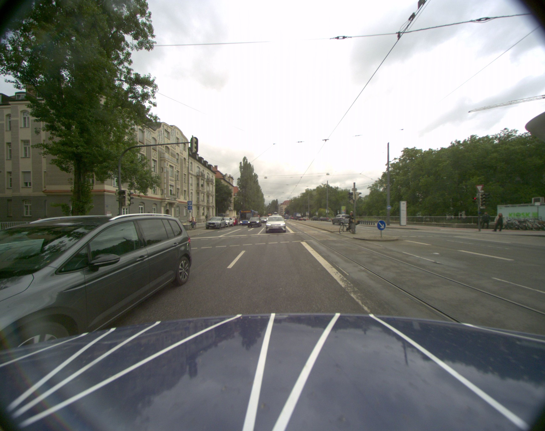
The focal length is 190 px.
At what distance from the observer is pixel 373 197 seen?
243 ft

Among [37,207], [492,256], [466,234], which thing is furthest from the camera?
[37,207]

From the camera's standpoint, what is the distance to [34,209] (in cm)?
2418

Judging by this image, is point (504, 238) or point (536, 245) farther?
point (504, 238)

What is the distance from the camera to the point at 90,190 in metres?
12.8

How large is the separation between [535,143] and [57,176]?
3318 inches

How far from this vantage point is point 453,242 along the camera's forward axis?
35.4 feet

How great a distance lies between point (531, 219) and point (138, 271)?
35.3 m

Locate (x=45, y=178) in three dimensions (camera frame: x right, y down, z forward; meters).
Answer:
(-28.84, -4.94, 24.16)

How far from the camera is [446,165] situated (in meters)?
43.5

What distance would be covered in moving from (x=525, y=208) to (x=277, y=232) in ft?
92.6

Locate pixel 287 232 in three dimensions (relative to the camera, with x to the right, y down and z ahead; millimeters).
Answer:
(1252, 1361, 17699)

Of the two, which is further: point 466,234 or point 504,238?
point 466,234

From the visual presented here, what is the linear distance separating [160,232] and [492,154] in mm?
65248

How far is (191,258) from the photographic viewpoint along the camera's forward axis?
7.90m

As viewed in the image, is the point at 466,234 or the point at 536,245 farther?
the point at 466,234

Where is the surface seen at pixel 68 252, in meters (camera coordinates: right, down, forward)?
(-3.26, 0.54, 3.04)

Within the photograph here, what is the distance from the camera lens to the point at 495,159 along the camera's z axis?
4149cm

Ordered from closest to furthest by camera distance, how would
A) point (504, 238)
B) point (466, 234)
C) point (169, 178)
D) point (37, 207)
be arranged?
1. point (504, 238)
2. point (466, 234)
3. point (37, 207)
4. point (169, 178)

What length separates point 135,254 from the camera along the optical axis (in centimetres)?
309

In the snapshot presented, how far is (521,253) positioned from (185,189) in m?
47.5

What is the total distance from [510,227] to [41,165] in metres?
53.7

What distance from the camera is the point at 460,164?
4596 centimetres
